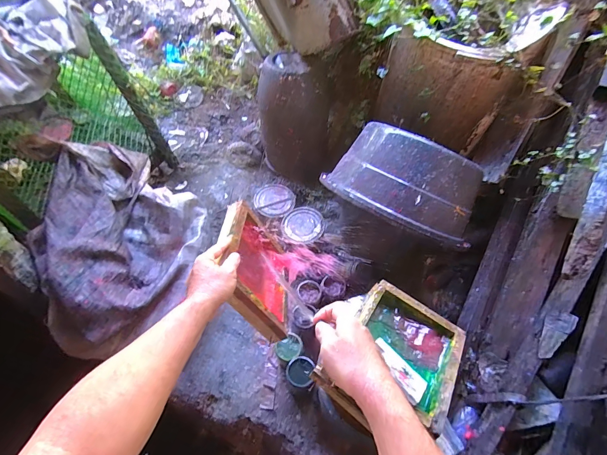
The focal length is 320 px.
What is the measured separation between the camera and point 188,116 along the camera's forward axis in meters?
1.99

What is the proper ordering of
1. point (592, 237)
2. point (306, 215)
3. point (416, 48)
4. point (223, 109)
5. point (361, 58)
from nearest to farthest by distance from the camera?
1. point (592, 237)
2. point (416, 48)
3. point (306, 215)
4. point (361, 58)
5. point (223, 109)

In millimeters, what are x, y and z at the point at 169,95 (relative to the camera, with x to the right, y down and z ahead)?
(-835, -823, 2012)

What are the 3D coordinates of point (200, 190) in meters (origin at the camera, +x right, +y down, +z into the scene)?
(-0.522, -0.190, 1.642)

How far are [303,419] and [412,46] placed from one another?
1.31 m

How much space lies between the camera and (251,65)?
205.2 cm

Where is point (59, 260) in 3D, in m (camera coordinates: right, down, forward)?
(-0.702, 0.095, 0.932)

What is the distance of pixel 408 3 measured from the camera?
1.16 metres

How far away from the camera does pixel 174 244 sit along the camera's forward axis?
3.994 feet

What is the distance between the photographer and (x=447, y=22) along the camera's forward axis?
3.625ft

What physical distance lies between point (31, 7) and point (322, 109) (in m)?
1.04

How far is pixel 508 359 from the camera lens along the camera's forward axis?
3.424ft

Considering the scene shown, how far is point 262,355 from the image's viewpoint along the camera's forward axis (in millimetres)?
1222

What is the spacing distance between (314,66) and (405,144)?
614 mm

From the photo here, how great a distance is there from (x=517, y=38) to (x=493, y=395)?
3.773 feet

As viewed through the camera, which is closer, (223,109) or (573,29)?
(573,29)

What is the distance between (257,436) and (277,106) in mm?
1278

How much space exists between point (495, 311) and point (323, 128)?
102.7cm

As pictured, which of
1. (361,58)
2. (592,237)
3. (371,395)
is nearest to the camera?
(371,395)

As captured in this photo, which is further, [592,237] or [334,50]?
[334,50]

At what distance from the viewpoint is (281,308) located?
0.75m

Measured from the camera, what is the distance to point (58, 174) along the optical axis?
1.02 meters
